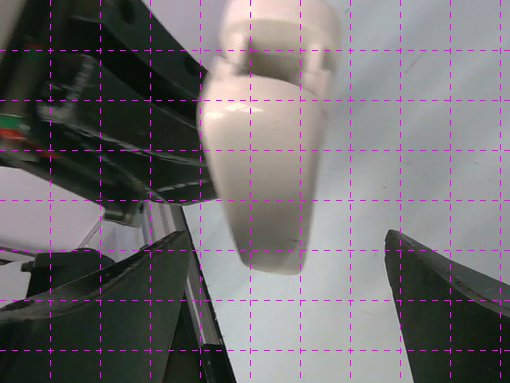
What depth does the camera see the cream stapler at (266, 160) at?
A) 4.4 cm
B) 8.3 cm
B)
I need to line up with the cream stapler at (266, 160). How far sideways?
0.4 cm to the left
